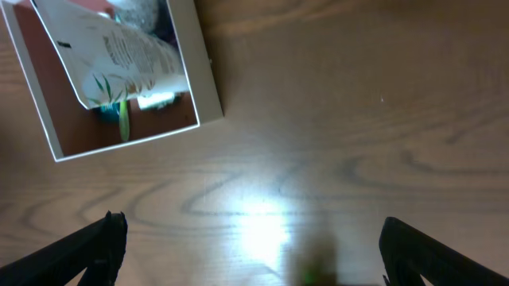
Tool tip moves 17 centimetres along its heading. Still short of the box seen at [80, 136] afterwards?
yep

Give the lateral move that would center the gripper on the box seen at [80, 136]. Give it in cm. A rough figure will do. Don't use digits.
twenty-three centimetres left

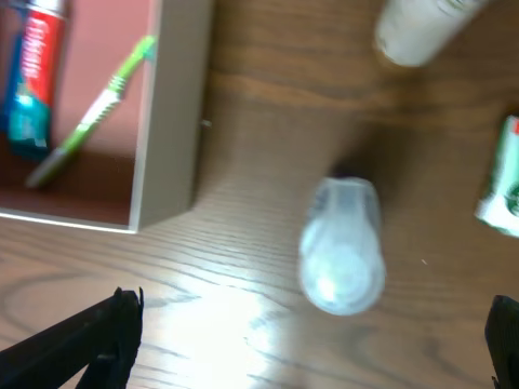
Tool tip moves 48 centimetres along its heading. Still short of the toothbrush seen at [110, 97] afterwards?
nope

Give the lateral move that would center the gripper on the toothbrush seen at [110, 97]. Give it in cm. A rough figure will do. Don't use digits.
eighteen centimetres left

